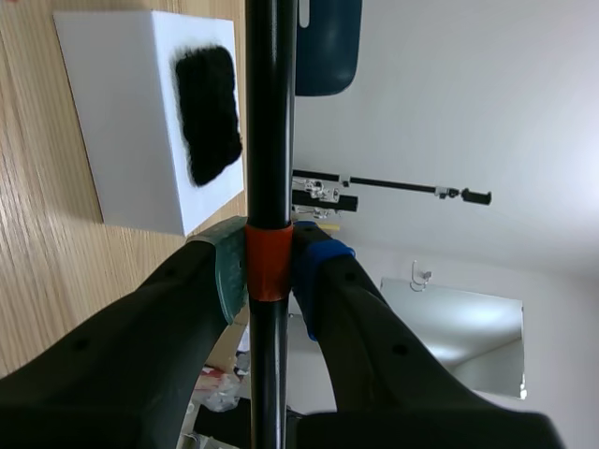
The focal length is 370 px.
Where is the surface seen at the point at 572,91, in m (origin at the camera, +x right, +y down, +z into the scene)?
(0.913, -0.449, 1.234)

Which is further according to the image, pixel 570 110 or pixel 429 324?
pixel 429 324

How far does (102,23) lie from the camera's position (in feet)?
0.74

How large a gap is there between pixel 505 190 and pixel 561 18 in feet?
2.78

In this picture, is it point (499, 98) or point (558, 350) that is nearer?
point (499, 98)

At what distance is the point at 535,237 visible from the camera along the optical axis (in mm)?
2042

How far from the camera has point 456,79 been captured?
1309 millimetres

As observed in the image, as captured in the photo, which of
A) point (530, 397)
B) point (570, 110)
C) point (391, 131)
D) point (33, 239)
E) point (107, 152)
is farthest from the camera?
point (530, 397)

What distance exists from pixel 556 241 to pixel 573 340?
0.67 metres

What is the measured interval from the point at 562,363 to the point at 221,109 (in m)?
2.64

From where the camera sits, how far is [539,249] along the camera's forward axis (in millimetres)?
2139

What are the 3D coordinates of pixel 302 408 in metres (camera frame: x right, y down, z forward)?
(-0.015, 1.196, 2.340)

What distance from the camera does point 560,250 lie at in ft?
6.87

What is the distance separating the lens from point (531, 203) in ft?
5.88

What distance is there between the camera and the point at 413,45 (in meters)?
1.25

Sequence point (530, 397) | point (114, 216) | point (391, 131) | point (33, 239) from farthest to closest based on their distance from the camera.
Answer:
point (530, 397), point (391, 131), point (114, 216), point (33, 239)

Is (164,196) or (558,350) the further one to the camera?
(558,350)

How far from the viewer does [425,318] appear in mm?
2438

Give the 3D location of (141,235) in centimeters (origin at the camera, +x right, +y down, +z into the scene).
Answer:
(-15.8, 1.2, 35.2)

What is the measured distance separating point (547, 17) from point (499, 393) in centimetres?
203.0

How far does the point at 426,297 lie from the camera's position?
8.155 ft

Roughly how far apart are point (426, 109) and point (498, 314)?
5.187 feet

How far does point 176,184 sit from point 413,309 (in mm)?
2441
